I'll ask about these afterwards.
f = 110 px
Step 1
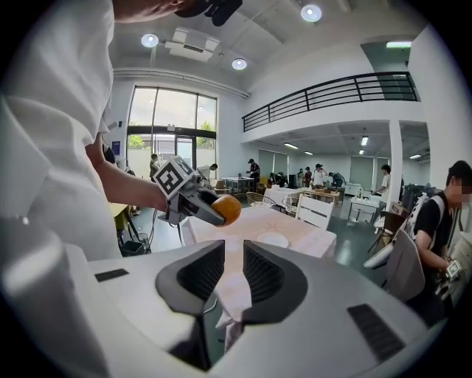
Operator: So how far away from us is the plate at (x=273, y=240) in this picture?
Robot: The photo places the plate at (x=273, y=240) at a depth of 520 millimetres.
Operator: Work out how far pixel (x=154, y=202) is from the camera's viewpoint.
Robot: The distance between the camera and pixel (x=154, y=202) comes out to 249 millimetres.
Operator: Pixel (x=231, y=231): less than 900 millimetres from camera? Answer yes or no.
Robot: Yes.
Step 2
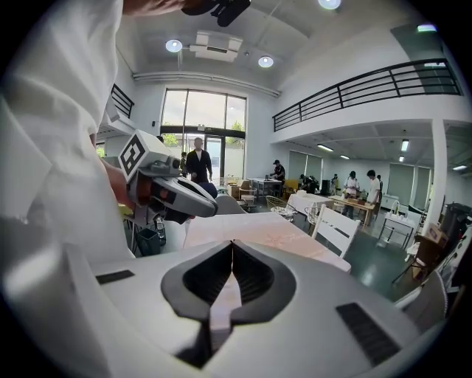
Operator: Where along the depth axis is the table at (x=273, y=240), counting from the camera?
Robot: From where the picture was taken, the table at (x=273, y=240) is about 546 millimetres away.
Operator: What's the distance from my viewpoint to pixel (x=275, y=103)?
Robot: The z-distance from the camera to pixel (x=275, y=103) is 4453 millimetres.
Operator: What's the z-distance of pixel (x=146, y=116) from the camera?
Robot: From the viewpoint of this photo, pixel (x=146, y=116) is 3148 millimetres away.
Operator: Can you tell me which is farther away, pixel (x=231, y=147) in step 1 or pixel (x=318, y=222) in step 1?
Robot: Between pixel (x=231, y=147) in step 1 and pixel (x=318, y=222) in step 1, the one lying at greater depth is pixel (x=231, y=147) in step 1.
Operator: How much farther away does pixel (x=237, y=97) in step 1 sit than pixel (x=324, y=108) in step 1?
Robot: Compared with pixel (x=324, y=108) in step 1, pixel (x=237, y=97) in step 1 is farther from the lens by 2548 millimetres.
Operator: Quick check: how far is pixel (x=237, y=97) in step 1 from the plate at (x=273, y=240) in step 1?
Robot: Measured point to point, pixel (x=237, y=97) in step 1 and the plate at (x=273, y=240) in step 1 are 6262 millimetres apart.
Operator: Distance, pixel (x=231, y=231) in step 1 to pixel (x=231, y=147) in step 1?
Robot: As the crow flies, pixel (x=231, y=231) in step 1 to pixel (x=231, y=147) in step 1 is 4782 millimetres.
